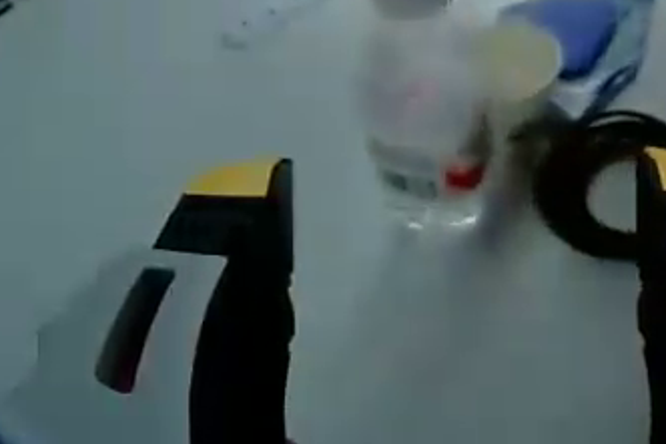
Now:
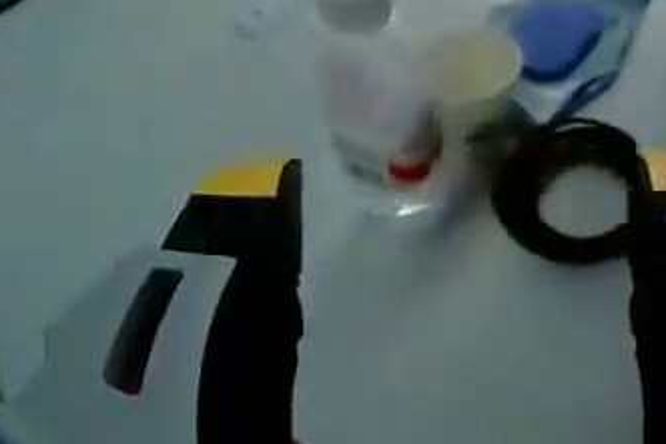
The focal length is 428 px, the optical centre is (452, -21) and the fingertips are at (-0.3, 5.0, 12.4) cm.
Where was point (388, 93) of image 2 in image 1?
[429, 91]
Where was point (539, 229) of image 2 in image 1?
[590, 227]
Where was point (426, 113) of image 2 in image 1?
[480, 110]
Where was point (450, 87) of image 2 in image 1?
[494, 83]
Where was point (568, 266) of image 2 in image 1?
[614, 262]
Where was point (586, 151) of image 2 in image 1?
[622, 146]
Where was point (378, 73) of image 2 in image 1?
[420, 68]
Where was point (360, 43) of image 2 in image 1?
[414, 30]
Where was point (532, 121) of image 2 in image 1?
[566, 118]
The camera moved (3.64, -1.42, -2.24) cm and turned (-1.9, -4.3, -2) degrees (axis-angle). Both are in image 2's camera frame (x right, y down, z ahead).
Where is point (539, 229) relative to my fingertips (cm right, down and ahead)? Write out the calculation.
Same point in image 1: (590, 227)
Lens distortion: too large to triangulate
Estimated depth ≈ 23.1 cm
Right of the camera ≈ 5.4 cm
Down from the camera ≈ 15.7 cm
Offset = (right, down, depth) − fingertips = (5.4, 15.7, 23.1) − (-0.3, 5.0, 12.4) = (5.7, 10.7, 10.7) cm
Between the fingers? no
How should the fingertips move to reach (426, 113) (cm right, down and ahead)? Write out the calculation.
Same point in image 1: (480, 110)
Lens distortion: small
With the camera's turn undone = (480, 110) rotated by (1.9, 4.3, 2) degrees = (508, 97)
Shift in x = 508 − 426 = 82 px
Pixels from centre = 508 − 452 = 56 px
Depth = (focal length × move right − pixels from centre × move ahead) / shift = (428 × 3.64 − 56 × (-2.24)) / 82 = (1557.92 − (-125.44)) / 82 = 1683.36 / 82 = 20.5 cm
Right of the camera ≈ -1.3 cm
Down from the camera ≈ 6.7 cm
Offset = (right, down, depth) − fingertips = (-1.3, 6.7, 20.5) − (-0.3, 5.0, 12.4) = (-1.0, 1.7, 8.1) cm
Between the fingers? no
